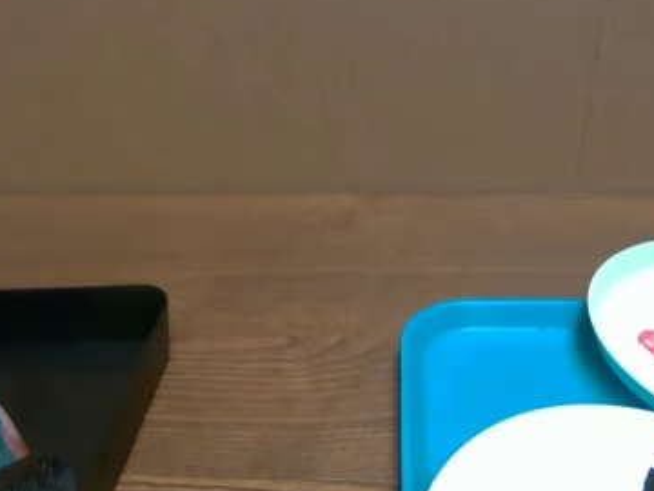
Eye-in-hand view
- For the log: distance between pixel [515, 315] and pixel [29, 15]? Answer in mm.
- About 535 millimeters.
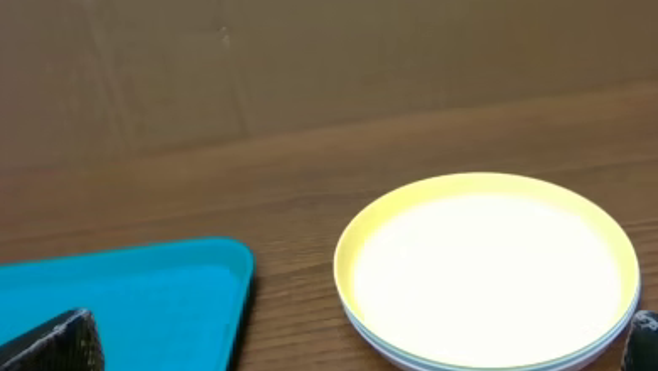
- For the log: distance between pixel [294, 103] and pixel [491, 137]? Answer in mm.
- About 233 millimeters.
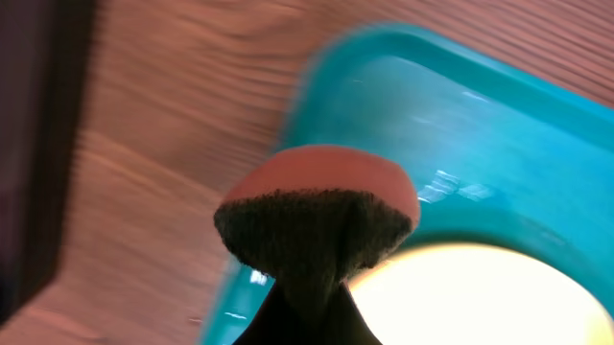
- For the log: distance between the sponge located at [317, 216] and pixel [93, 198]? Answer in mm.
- About 218 millimeters.
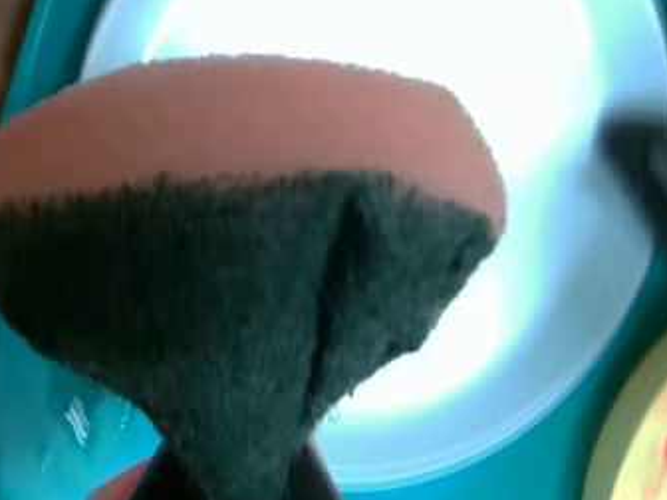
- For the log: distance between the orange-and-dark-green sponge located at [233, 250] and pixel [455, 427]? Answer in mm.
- About 198 millimeters.
